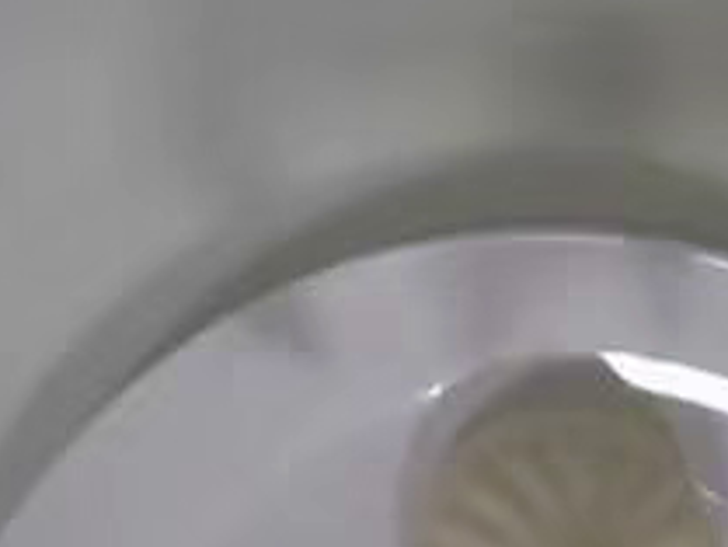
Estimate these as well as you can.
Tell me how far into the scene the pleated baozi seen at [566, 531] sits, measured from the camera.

29 cm

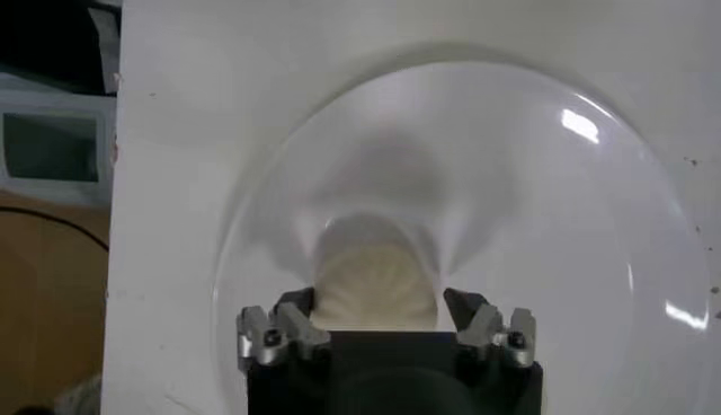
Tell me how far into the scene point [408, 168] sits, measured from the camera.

24 cm

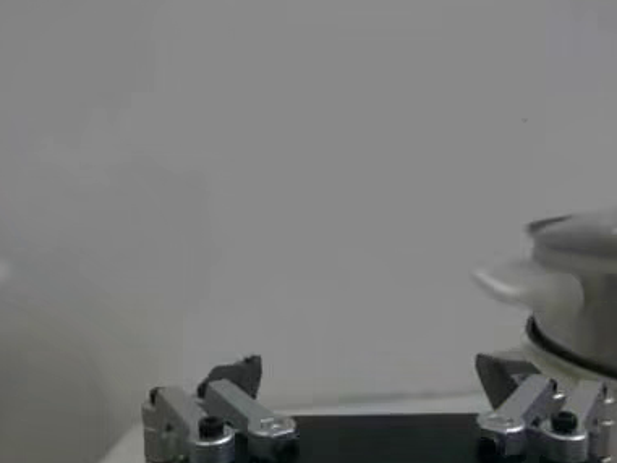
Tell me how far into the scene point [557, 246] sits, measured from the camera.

30 cm

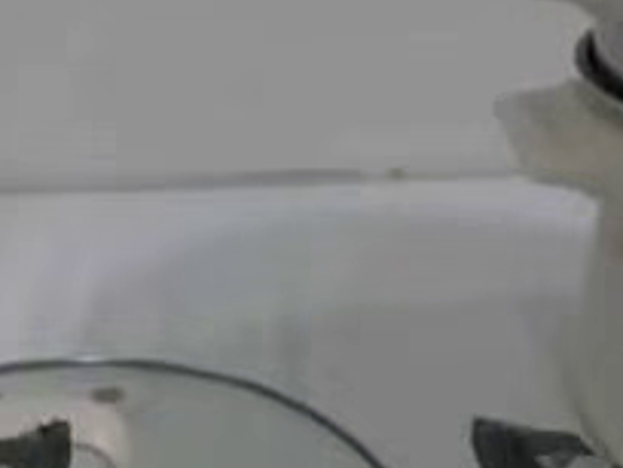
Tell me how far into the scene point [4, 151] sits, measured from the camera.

67 cm

